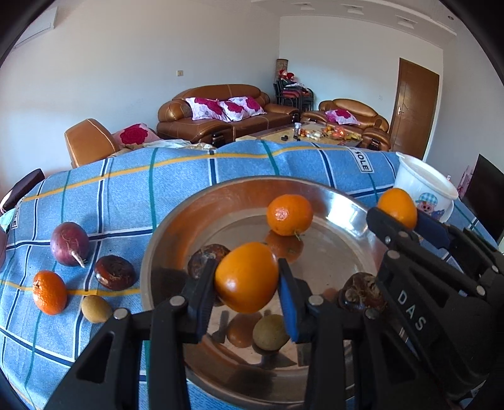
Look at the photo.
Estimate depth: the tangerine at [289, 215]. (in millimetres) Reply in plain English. Measured from the camera, the tangerine at [289, 215] is 182 mm away.
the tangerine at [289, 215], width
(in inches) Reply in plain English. The real-world width of the tangerine at [289, 215] is close to 1.9 in.
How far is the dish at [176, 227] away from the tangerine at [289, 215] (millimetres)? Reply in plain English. The distance from the dish at [176, 227] to the tangerine at [289, 215] is 108 mm.
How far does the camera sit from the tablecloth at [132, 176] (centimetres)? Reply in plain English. Seen from the camera, the tablecloth at [132, 176] lies at a depth of 21.1 cm.
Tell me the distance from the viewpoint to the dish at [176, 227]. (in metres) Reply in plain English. From the lens, the dish at [176, 227] is about 0.172 m away.
